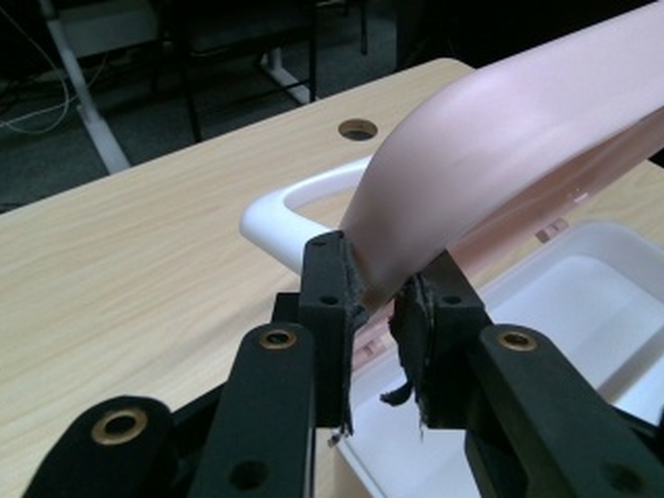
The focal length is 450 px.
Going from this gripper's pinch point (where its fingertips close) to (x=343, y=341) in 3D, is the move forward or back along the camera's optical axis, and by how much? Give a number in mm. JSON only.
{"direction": "back", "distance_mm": 35}

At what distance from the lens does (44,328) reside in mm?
367

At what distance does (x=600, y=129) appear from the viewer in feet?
0.269

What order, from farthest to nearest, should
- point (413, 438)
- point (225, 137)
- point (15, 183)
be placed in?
point (15, 183), point (225, 137), point (413, 438)

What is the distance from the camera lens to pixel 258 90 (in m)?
1.838

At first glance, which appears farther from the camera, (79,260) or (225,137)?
(225,137)

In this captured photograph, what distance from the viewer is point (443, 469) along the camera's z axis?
0.204m

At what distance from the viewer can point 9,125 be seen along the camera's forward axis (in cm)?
165.4

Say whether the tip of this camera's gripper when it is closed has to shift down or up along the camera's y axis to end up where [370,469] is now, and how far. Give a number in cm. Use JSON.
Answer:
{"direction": "down", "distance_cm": 9.3}

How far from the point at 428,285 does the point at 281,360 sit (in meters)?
0.033

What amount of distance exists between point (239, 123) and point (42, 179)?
2.236ft

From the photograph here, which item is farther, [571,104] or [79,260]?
[79,260]

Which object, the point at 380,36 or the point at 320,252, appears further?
the point at 380,36

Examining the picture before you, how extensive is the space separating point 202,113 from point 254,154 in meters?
1.326

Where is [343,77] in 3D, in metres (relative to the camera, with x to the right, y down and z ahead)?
(0.048, -0.713, 1.872)

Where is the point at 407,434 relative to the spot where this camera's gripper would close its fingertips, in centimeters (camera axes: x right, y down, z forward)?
(2.6, 8.1, 10.1)

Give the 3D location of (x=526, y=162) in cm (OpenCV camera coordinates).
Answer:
(3.3, -1.5, 7.6)

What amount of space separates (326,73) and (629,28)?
6.312ft

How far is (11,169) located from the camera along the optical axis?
1494 millimetres

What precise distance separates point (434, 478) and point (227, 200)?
35.1cm

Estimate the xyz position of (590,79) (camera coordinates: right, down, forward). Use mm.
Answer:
(51, -33, 88)

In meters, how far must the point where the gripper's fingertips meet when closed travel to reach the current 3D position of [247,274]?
0.307

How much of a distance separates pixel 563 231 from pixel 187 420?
10.54 inches

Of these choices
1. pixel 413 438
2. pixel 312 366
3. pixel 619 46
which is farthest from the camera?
pixel 413 438

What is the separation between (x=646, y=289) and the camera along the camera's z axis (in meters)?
0.269

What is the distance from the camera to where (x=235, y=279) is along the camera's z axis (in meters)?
0.405

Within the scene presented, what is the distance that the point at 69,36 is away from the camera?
4.697 ft
